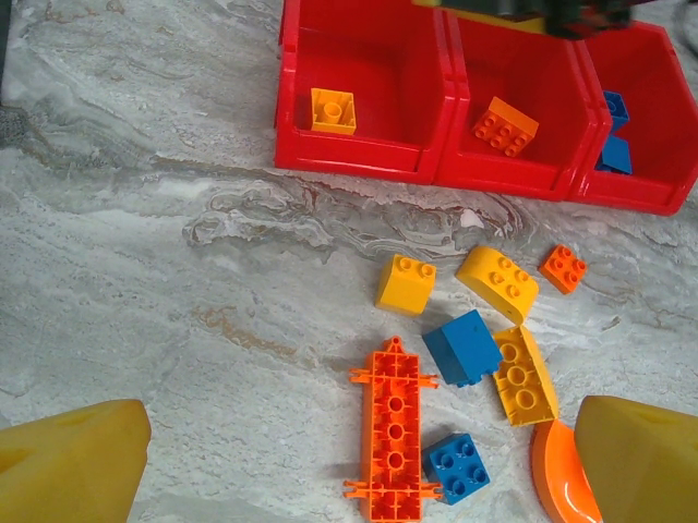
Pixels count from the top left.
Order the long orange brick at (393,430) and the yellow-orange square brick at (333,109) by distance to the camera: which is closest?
long orange brick
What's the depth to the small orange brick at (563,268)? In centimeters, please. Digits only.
35.1
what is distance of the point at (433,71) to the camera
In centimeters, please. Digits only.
31.6
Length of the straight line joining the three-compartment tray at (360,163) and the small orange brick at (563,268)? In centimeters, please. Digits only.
18.9
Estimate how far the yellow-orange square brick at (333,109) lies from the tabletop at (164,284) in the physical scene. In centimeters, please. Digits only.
17.0
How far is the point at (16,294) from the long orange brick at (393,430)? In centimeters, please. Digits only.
24.1
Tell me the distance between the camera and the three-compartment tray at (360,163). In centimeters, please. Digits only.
31.2
